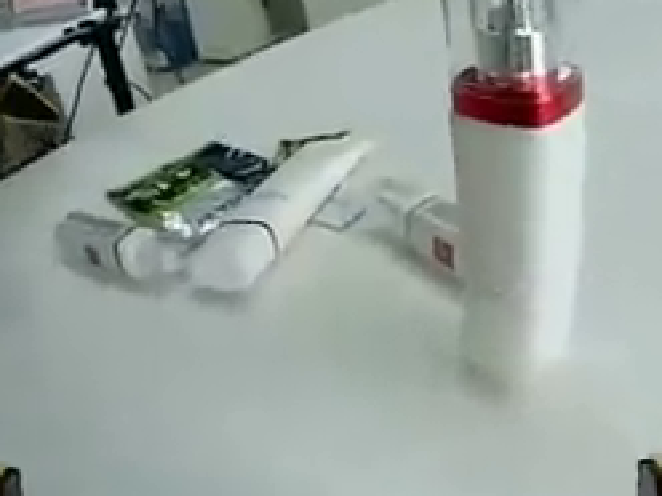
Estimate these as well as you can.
### Width across the small white tube @ (273, 214), please. (in millimetres)
I'd say 41mm.

### Tell which is farther away: the small bottle @ (516, 94) or the small white tube @ (273, 214).
That's the small white tube.

